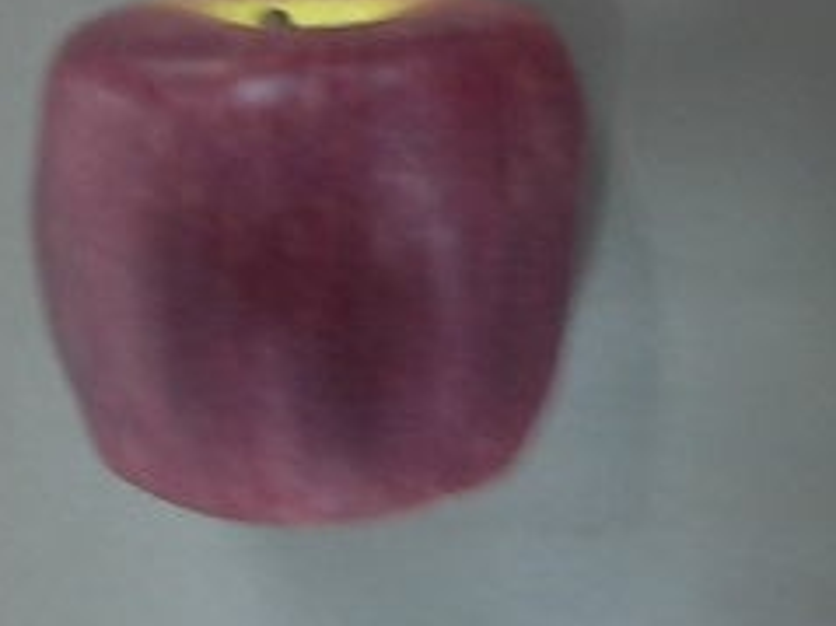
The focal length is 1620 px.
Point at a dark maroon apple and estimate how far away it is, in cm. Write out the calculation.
Position in the image: (313, 176)
Edge pixels: (36, 250), (571, 250)
Span in the image = 571 - 36 = 535 px
Actual span ≈ 8.2 cm
Distance = focal length × actual span / span in the image = 1620 × 8.2 / 535 = 24.8 cm
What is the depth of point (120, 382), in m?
0.241
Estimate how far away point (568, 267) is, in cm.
25.8
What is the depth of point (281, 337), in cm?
23.3
